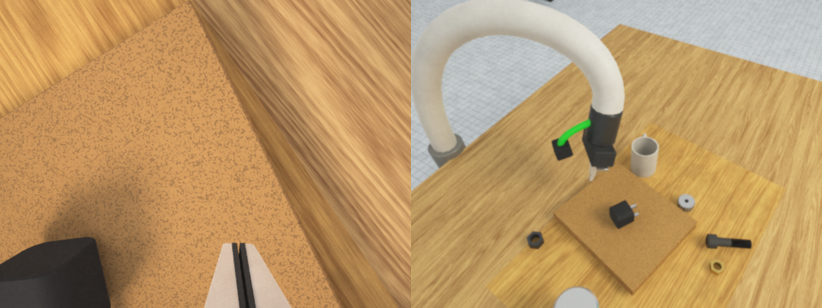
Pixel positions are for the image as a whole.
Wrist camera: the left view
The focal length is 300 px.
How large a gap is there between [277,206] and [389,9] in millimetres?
112

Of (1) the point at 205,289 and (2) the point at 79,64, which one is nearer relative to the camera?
(1) the point at 205,289

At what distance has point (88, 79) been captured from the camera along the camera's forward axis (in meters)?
0.153

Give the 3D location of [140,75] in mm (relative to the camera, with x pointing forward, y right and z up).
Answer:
(149, -32, 38)

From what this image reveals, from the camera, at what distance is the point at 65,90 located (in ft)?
0.513

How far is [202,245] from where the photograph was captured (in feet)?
0.510

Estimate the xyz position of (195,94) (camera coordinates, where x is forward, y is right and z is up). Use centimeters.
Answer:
(14.6, -0.5, 2.8)

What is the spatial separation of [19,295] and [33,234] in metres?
0.051

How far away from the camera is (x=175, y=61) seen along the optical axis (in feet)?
0.476

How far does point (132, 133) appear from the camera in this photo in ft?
0.503

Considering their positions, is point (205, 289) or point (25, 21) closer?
point (205, 289)

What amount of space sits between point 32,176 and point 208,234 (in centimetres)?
10.3

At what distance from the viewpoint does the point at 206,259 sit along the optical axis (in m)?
0.156

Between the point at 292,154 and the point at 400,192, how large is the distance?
0.059 metres

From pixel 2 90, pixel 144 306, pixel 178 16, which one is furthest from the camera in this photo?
pixel 2 90

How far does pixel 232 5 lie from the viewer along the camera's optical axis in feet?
0.539

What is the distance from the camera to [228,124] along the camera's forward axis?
0.145 metres
